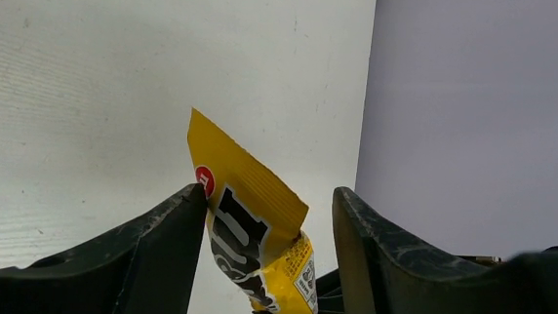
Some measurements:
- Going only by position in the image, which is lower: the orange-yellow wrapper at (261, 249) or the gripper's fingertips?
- the orange-yellow wrapper at (261, 249)
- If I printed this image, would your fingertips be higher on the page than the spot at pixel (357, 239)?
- yes
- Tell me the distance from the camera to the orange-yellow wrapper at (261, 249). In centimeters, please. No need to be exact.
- 15 centimetres
